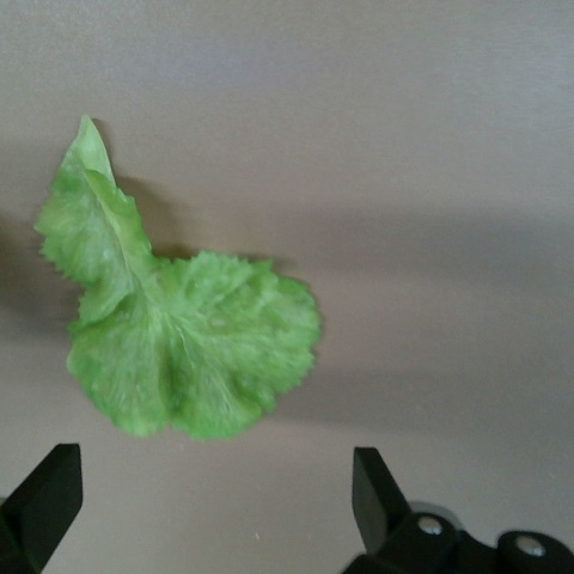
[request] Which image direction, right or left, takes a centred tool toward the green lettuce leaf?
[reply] left
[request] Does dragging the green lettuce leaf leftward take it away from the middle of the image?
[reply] yes
